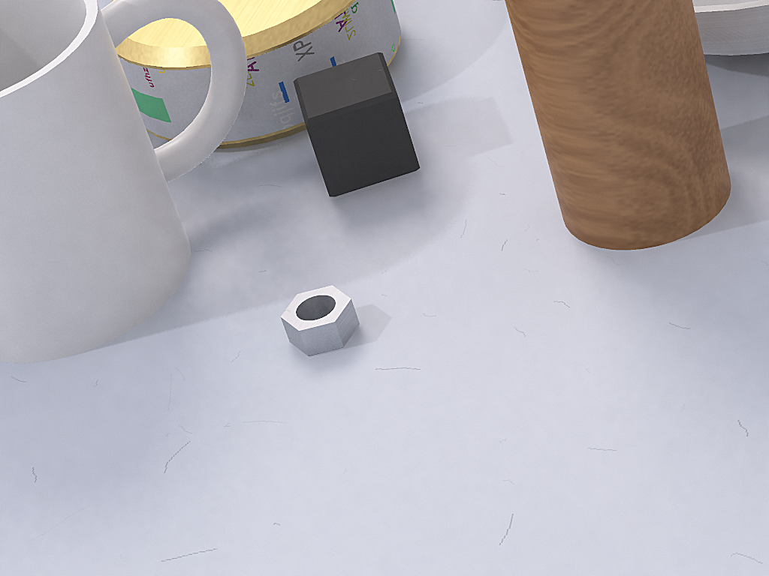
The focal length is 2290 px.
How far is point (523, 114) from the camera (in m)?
0.639
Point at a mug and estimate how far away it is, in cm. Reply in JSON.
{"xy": [94, 171], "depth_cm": 58.1}
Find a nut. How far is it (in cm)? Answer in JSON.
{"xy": [320, 320], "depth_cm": 57.0}
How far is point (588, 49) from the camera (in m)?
0.540
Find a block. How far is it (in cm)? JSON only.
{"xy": [356, 124], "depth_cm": 61.7}
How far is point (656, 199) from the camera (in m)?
0.564
